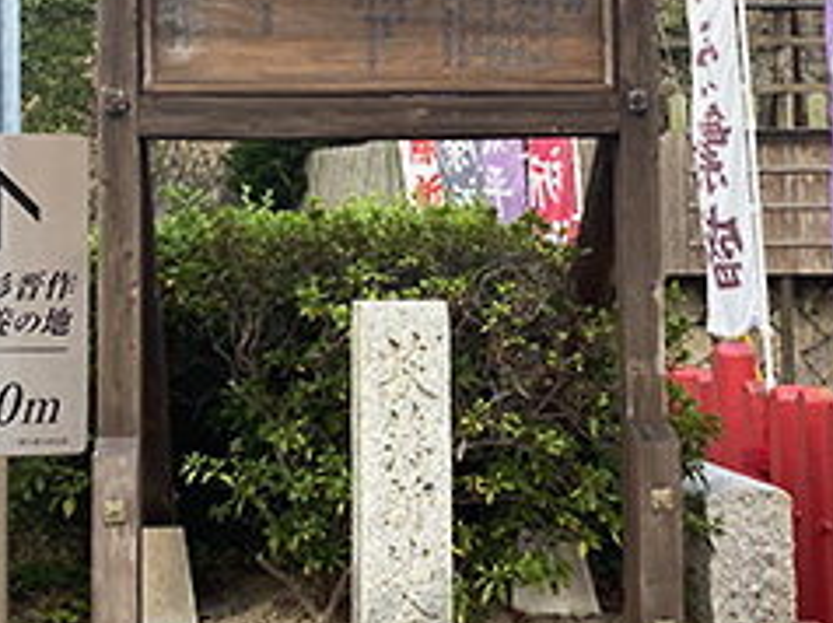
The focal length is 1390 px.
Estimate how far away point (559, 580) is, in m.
5.137
